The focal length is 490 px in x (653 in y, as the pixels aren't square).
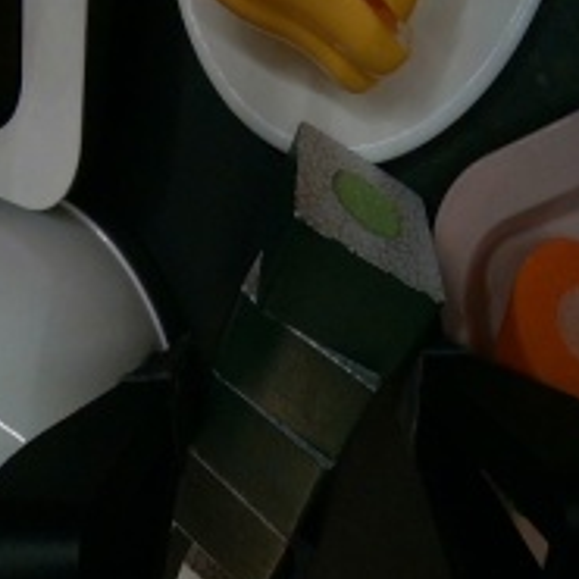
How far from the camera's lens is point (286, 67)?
0.448ft

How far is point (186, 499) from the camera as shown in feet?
0.413

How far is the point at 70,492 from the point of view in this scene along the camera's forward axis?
2.87 inches

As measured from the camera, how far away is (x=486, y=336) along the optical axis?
0.446ft

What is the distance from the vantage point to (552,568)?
0.249 feet

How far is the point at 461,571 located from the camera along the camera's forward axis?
0.106 metres

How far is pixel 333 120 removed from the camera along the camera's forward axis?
0.136 m

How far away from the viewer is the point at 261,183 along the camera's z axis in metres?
0.155

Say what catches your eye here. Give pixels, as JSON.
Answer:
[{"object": "green sushi roll", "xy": [339, 317]}]
